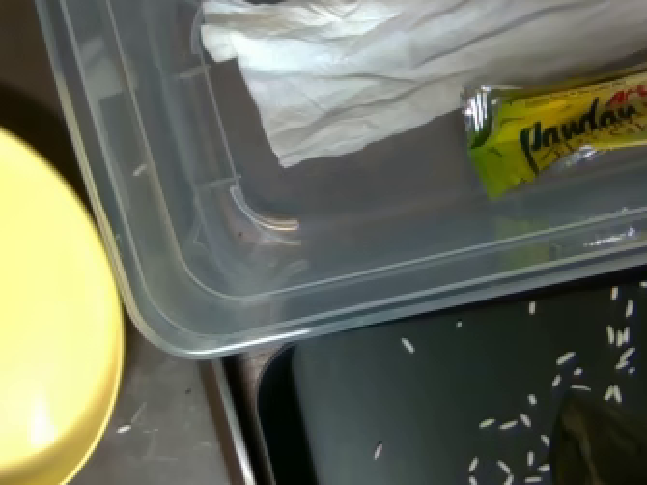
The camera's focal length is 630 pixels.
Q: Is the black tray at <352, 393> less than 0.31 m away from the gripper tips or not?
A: yes
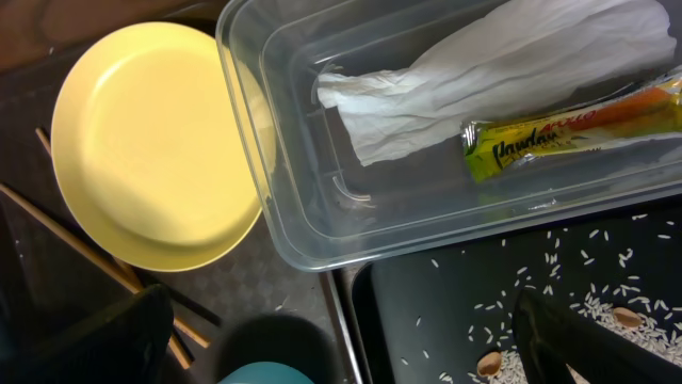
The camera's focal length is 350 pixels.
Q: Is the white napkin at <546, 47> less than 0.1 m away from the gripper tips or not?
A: no
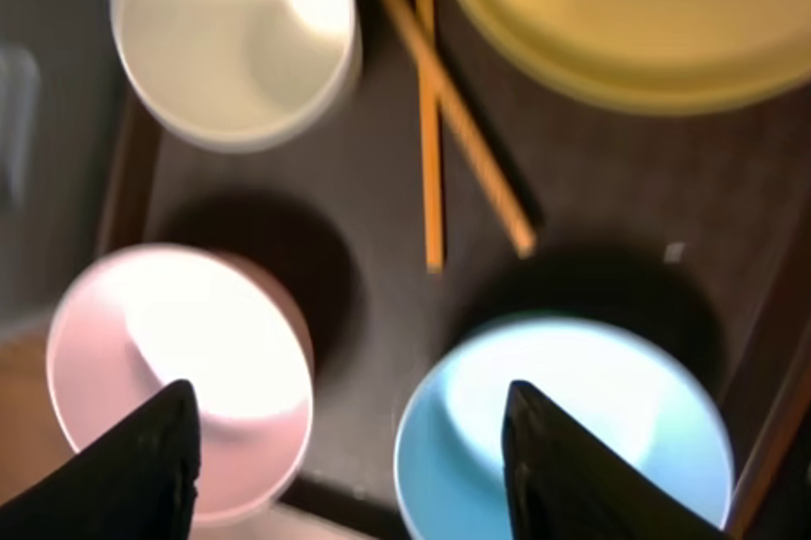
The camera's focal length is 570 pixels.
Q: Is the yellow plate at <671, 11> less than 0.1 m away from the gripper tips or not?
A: no
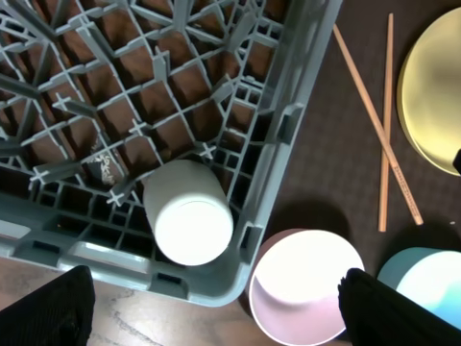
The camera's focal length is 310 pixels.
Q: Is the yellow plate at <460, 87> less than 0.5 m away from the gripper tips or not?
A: yes
